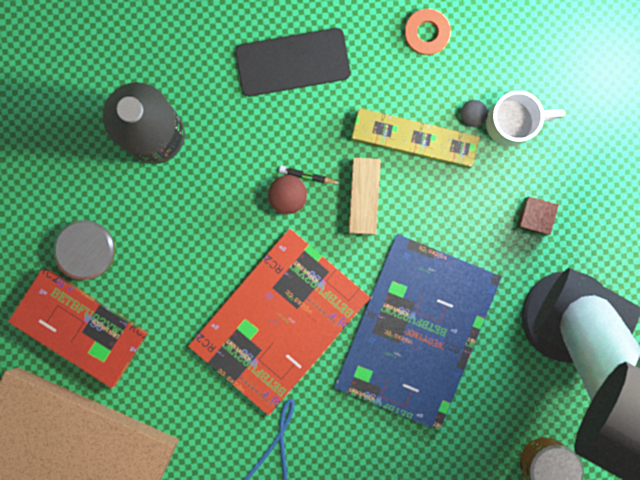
Do you think the bottle at (143, 123) or the mug at (517, 118) is closer to the camera? Answer in JSON.
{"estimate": "bottle"}
In the actual world, the mug at (517, 118) is how far from the box at (415, 138)? Report lengths in m. Answer in JSON.
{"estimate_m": 0.16}
From this vantage point, how far off is the ball at (474, 113)? Report lengths in m. Answer in JSON.
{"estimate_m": 2.08}
So how far away from us is the box at (415, 138) in this picture? Report lengths in m. Answer in JSON.
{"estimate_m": 2.07}
What's the depth of the surface at (73, 400) in this frame? Report lengths in m. Answer in JSON.
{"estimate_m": 2.02}
What depth does the camera see the surface at (443, 33) at? Report lengths in m. Answer in JSON.
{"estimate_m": 2.10}
